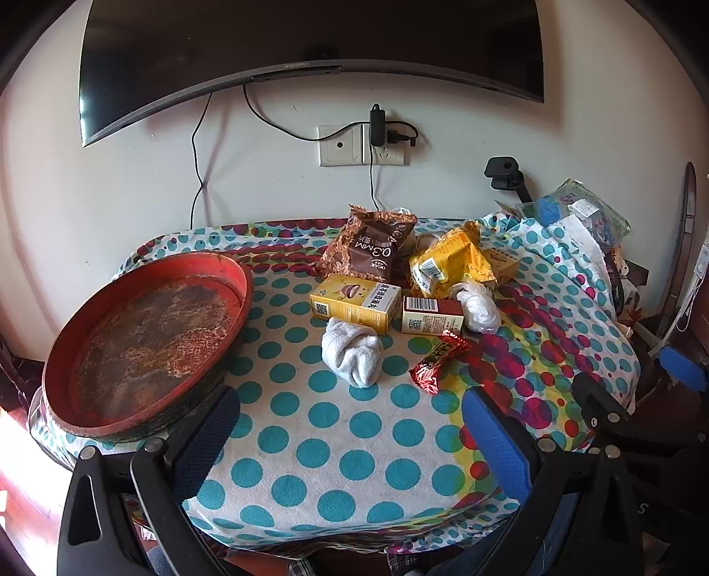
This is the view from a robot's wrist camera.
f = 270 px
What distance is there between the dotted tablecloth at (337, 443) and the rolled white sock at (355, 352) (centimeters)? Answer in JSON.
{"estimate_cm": 7.3}
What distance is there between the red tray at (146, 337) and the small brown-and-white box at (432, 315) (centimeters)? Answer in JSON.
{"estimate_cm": 34.1}
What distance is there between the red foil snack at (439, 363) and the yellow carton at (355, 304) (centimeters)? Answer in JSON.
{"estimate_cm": 10.2}
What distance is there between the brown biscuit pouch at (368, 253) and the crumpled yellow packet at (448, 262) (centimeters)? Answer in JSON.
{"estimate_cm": 9.9}
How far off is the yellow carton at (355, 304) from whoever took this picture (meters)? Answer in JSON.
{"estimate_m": 0.272}
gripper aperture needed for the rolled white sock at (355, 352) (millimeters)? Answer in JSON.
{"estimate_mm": 53}
